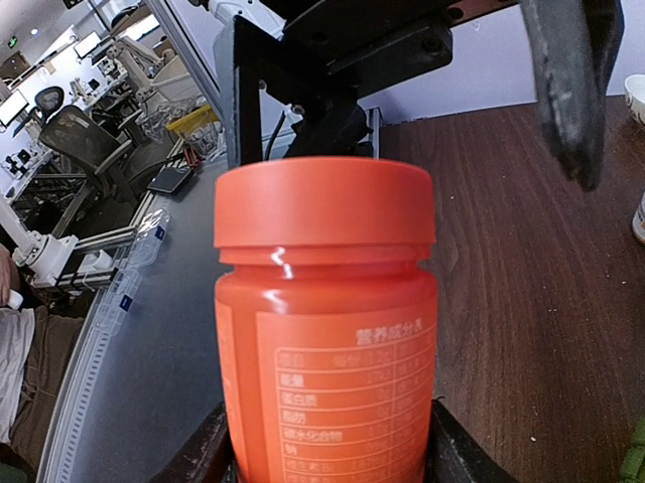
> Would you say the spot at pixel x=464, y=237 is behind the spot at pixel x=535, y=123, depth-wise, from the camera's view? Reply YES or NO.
NO
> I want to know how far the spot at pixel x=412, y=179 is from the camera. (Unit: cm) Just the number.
6.2
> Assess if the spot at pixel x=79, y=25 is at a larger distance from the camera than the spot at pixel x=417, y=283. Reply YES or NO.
YES
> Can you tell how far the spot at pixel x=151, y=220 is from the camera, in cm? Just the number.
63.7
